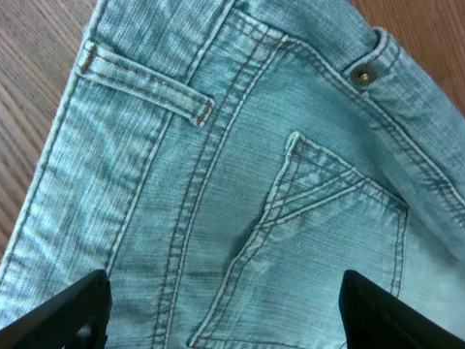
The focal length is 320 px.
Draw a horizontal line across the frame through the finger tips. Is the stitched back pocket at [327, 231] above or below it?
Above
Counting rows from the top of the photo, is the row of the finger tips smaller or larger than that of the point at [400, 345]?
Smaller
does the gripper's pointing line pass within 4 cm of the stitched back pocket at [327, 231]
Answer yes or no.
No
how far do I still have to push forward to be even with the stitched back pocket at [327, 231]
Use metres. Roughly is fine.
0.09 m
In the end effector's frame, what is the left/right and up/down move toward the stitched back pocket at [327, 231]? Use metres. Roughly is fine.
Right: 0.06 m / down: 0.05 m
